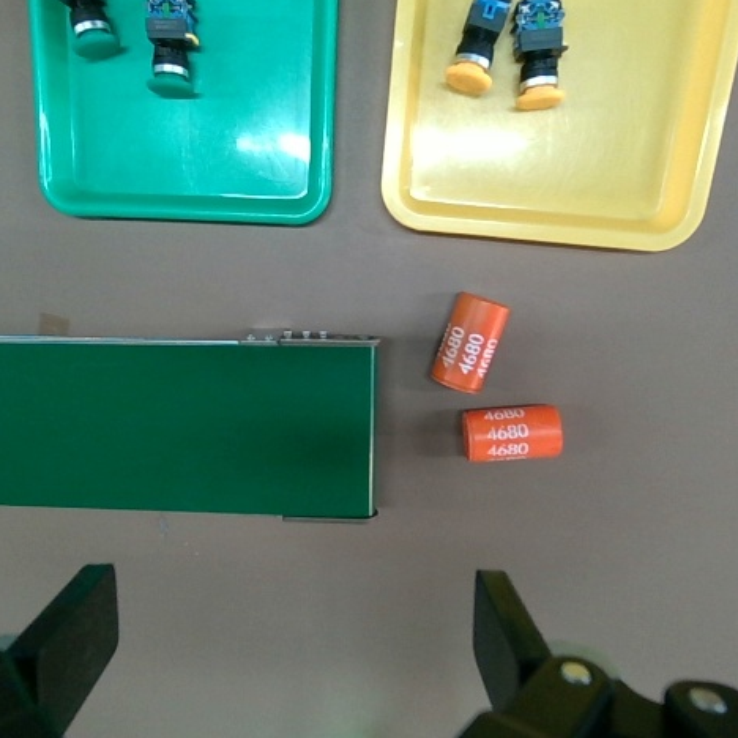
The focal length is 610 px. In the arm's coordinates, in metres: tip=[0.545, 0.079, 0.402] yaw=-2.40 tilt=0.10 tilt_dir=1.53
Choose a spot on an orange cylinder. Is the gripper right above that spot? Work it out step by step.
Orange cylinder: pixel (480, 320)
Going straight down, the gripper lands at: (353, 357)
Gap right in the picture ≈ 0.107 m
Gap up in the picture ≈ 0.025 m
Picture right, in the arm's axes = (cos(yaw), sin(yaw)) = (cos(-2.40), sin(-2.40)) = (-0.737, -0.675)
Picture up, in the arm's axes = (-sin(yaw), cos(yaw)) = (0.675, -0.737)
Move = gap right * picture right + gap up * picture up = 0.107 * (-0.737, -0.675) + 0.025 * (0.675, -0.737) = (-0.062, -0.091) m
Target = tip + move = (0.545, 0.079) + (-0.062, -0.091) = (0.483, -0.012) m
Distance to move = sqrt((-0.062)^2 + (-0.091)^2) = 0.110 m
Lined up (within 0.02 m)? 0.110 >= 0.02, so no
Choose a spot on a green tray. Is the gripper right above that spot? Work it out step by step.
Green tray: pixel (237, 153)
Going straight down, the gripper lands at: (353, 357)
Gap right in the picture ≈ -0.103 m
Gap up in the picture ≈ 0.170 m
Picture right, in the arm's axes = (cos(yaw), sin(yaw)) = (cos(-2.40), sin(-2.40)) = (-0.737, -0.675)
Picture up, in the arm's axes = (-sin(yaw), cos(yaw)) = (0.675, -0.737)
Move = gap right * picture right + gap up * picture up = -0.103 * (-0.737, -0.675) + 0.170 * (0.675, -0.737) = (0.191, -0.056) m
Target = tip + move = (0.545, 0.079) + (0.191, -0.056) = (0.736, 0.023) m
Distance to move = sqrt(0.191^2 + (-0.056)^2) = 0.199 m
Lined up (within 0.02 m)? 0.199 >= 0.02, so no
